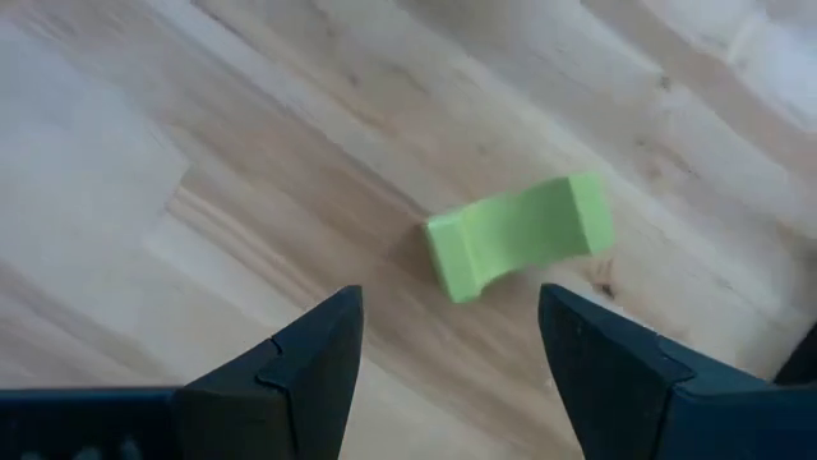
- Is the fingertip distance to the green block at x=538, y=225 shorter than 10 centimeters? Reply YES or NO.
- YES.
